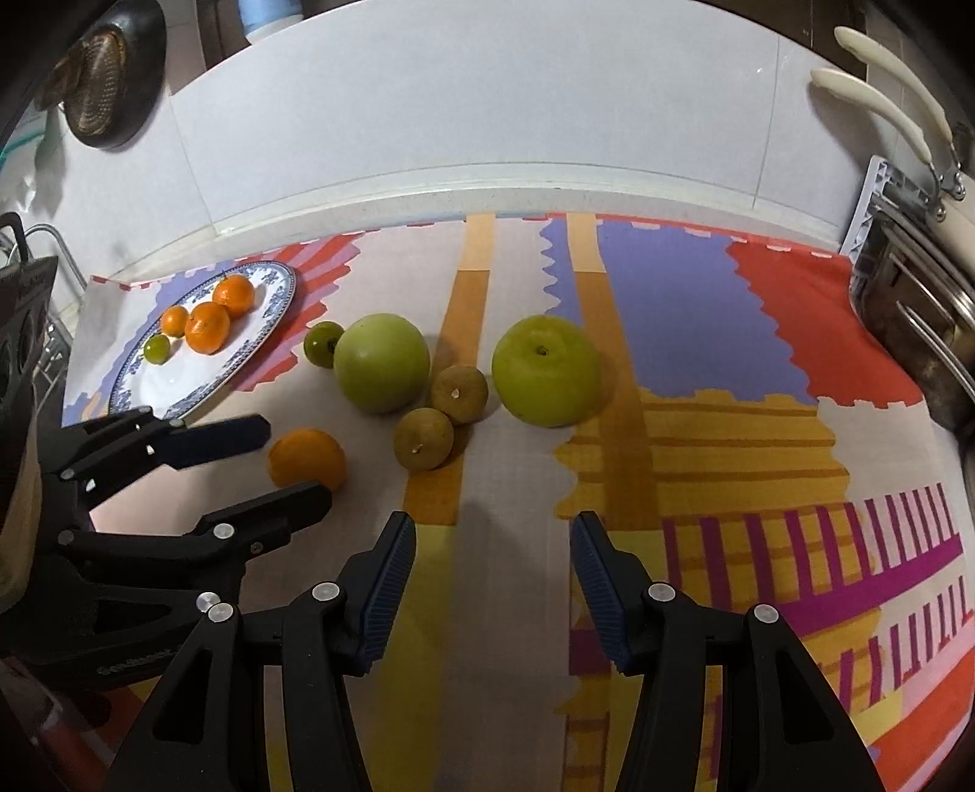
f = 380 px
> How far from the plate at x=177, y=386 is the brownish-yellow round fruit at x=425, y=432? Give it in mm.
I'd say 233 mm.
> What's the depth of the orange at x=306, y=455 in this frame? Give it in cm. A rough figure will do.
I'd estimate 15 cm.
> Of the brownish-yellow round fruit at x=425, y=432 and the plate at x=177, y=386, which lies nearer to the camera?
The brownish-yellow round fruit is closer.
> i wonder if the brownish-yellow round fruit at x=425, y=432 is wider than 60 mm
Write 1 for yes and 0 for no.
0
